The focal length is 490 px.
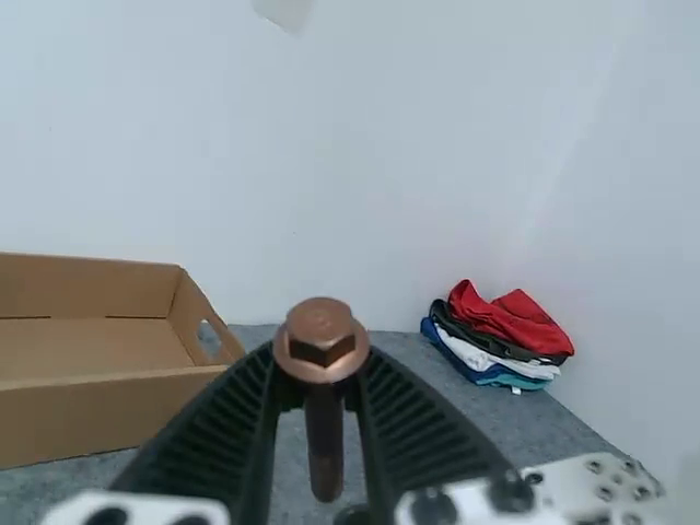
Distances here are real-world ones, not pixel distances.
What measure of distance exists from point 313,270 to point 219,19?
1.009 ft

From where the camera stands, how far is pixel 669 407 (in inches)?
24.83

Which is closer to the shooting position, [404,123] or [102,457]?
[102,457]

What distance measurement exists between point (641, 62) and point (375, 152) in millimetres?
415

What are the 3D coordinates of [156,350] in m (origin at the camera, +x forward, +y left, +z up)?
(0.497, 0.192, -0.088)

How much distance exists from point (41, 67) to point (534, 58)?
591mm

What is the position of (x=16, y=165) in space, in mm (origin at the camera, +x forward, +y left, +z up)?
(437, 293, 85)

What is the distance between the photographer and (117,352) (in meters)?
0.47

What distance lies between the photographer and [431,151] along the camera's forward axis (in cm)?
65.9

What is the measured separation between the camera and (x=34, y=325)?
46.3 centimetres

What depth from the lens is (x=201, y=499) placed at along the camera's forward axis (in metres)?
0.08

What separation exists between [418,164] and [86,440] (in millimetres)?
489

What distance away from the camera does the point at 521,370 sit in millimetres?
700

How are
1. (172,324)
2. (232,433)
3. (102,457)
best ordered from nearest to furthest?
(232,433), (102,457), (172,324)

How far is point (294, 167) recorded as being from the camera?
57.1 cm

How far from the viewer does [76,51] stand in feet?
1.39
